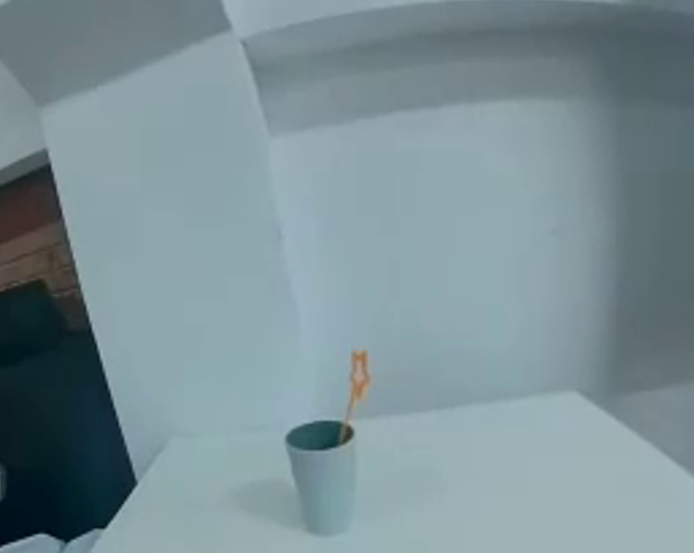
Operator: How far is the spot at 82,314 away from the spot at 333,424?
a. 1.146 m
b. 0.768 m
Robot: b
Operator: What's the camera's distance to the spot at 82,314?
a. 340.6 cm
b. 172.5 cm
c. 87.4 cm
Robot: c
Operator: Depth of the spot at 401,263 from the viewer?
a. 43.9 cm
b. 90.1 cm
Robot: b
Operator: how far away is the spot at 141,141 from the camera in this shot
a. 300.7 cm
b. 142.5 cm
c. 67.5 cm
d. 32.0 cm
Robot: c
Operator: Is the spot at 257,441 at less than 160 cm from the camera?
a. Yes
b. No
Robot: a
